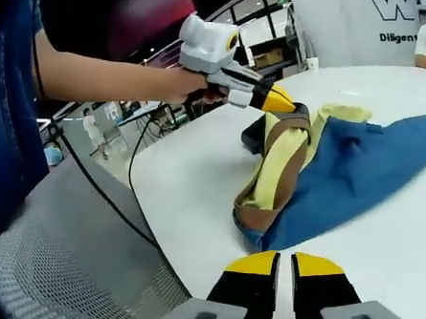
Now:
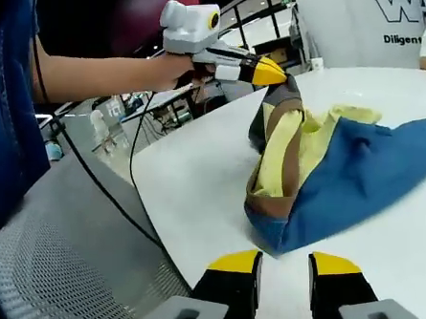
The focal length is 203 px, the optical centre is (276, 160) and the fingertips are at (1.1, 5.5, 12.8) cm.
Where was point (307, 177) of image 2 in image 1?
[297, 178]
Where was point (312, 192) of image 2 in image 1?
[301, 191]
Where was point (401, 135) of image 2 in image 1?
[393, 133]
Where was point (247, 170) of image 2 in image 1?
[241, 171]
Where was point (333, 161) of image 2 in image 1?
[323, 161]
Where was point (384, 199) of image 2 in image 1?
[375, 195]
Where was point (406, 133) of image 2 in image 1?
[398, 131]
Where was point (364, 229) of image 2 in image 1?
[353, 227]
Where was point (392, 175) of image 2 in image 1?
[383, 173]
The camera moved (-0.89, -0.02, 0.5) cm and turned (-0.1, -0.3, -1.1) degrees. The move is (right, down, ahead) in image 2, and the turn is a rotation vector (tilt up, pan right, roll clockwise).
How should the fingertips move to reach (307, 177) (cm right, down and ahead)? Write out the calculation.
Match in image 1: (297, 178)
Lens distortion: small
With the camera's turn undone = (297, 178) rotated by (0.1, 0.3, 1.1) degrees = (298, 178)
Shift in x = 298 - 307 = -9 px, too small to triangulate
Depth ≈ 23.6 cm
Right of the camera = (x - centre x) × depth / focal length = (307 - 276) × 23.6 / 203 = 3.6 cm
Down from the camera = (y - centre y) × depth / focal length = (177 - 160) × 23.6 / 203 = 2.0 cm
Offset = (right, down, depth) - fingertips = (3.6, 2.0, 23.6) - (1.1, 5.5, 12.8) = (2.5, -3.5, 10.8) cm
Would closing now pinch that exact spot? no
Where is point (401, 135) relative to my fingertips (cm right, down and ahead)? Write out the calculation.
Match in image 1: (393, 133)
Lens distortion: too large to triangulate
Depth ≈ 26.9 cm
Right of the camera ≈ 19.4 cm
Down from the camera ≈ -3.9 cm
Offset = (right, down, depth) - fingertips = (19.4, -3.9, 26.9) - (1.1, 5.5, 12.8) = (18.3, -9.4, 14.1) cm
Would closing now pinch that exact spot? no
